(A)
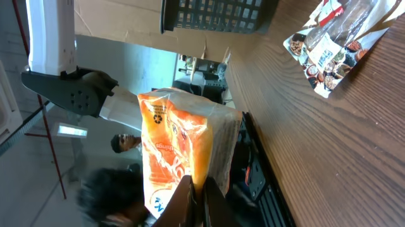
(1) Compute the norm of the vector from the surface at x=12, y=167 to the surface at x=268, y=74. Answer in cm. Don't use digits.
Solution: Three hundred eighty-seven centimetres.
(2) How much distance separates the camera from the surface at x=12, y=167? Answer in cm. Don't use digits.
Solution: Two hundred ninety-three centimetres.
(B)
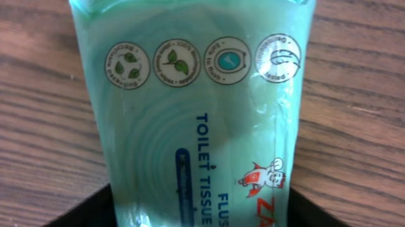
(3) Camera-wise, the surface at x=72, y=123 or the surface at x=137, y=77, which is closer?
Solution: The surface at x=137, y=77.
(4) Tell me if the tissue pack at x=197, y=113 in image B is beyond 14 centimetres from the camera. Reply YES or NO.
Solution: NO.
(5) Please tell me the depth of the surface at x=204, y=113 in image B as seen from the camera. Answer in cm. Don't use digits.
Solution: Six centimetres.
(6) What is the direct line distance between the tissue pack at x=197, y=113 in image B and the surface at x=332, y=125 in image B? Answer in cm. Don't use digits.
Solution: Seven centimetres.
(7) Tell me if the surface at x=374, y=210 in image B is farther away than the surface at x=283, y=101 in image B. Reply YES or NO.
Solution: YES.
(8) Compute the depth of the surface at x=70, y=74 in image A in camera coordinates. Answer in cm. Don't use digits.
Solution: Thirty-seven centimetres.
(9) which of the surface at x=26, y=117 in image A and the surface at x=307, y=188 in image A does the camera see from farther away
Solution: The surface at x=26, y=117 in image A.
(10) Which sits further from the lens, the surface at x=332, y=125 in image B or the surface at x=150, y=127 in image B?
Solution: The surface at x=332, y=125 in image B.
